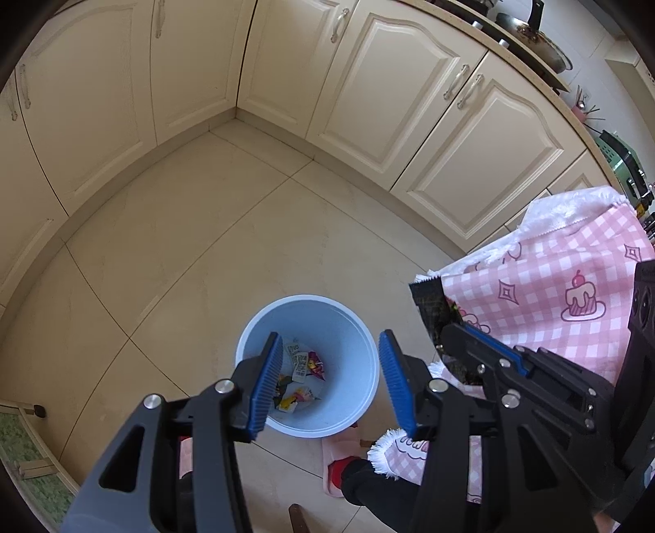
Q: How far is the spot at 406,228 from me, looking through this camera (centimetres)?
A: Approx. 100.1 centimetres.
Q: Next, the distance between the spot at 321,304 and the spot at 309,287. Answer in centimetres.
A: Approx. 30.0 centimetres.
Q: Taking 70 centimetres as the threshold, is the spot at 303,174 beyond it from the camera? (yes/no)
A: Yes.
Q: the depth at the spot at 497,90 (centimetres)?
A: Approx. 44.7 centimetres.
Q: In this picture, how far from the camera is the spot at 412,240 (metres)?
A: Approx. 0.978 metres.
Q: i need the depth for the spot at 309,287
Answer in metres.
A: Approx. 0.750 metres.
